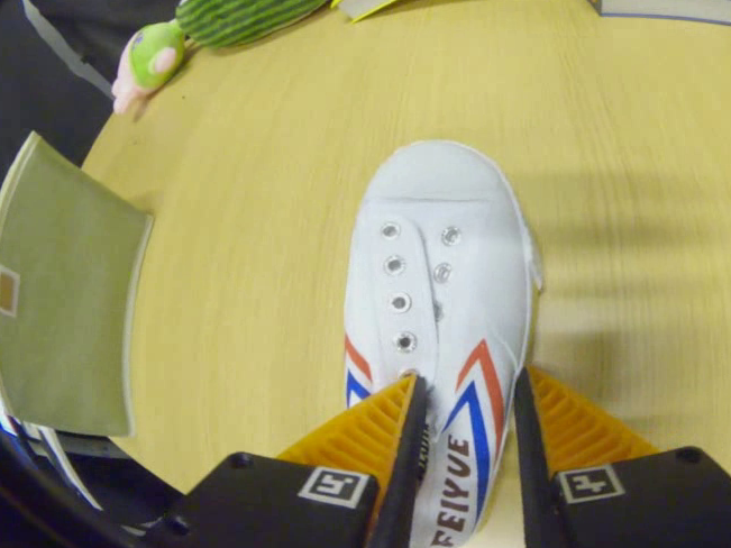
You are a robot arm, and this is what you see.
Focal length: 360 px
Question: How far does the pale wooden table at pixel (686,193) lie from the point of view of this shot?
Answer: 5.0 in

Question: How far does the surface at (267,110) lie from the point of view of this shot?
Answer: 11.9 in

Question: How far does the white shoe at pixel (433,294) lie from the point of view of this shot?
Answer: 5.8 in

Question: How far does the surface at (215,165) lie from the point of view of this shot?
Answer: 12.2 in

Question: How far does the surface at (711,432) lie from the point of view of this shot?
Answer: 3.7 in

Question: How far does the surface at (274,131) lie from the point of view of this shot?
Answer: 11.2 in

